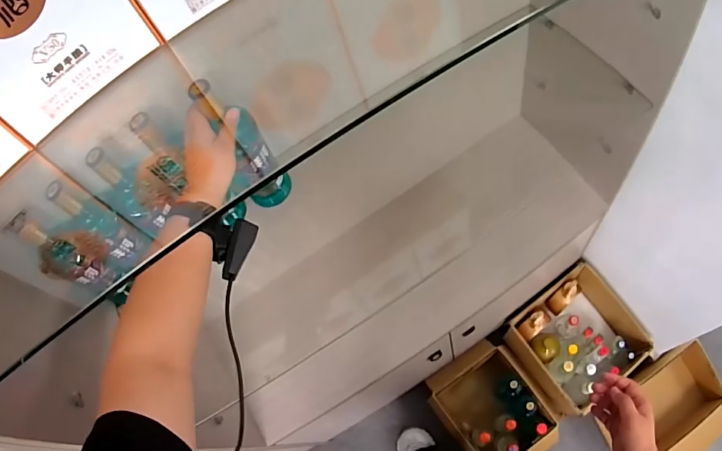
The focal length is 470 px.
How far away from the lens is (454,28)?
0.629 metres

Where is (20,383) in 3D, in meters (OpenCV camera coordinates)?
(-0.384, 0.180, 0.409)

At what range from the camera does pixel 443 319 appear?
1065mm

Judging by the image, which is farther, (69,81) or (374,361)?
(374,361)

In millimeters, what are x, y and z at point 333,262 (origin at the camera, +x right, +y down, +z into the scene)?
(-59, 79, 1022)

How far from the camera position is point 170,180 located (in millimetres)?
537

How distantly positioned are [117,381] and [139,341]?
4.7cm

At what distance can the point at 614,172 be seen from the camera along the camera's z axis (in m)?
0.982

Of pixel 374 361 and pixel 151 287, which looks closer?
pixel 151 287

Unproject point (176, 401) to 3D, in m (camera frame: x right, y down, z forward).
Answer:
(-0.152, 0.146, 0.350)

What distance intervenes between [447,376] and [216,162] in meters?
1.108

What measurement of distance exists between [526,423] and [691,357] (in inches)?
26.48

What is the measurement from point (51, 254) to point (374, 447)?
4.144 feet

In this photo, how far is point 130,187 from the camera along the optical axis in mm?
593

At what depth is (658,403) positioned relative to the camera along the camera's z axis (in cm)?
134.5

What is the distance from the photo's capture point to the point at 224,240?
20.82 inches

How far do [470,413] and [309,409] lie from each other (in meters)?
0.682

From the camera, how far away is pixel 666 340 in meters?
1.282

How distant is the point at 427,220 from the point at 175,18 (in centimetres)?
86.9

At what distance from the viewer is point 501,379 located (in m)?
1.399
